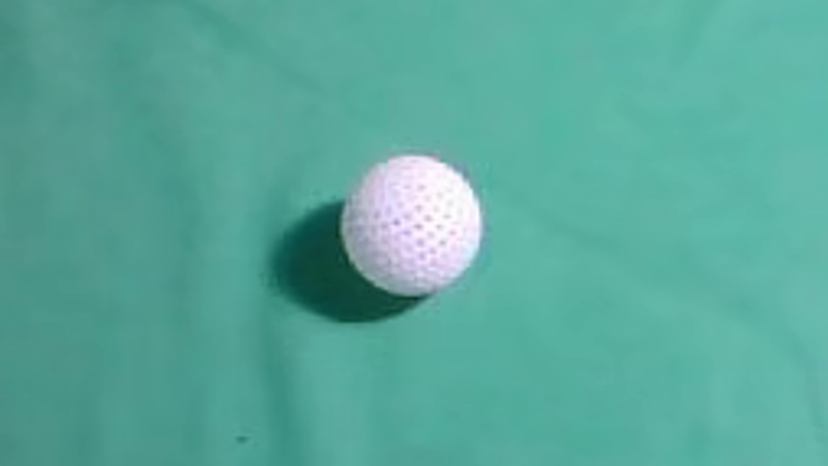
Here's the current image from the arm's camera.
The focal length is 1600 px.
- the white dimpled ball width, estimated: 0.039 m
- the white dimpled ball camera range: 0.453 m
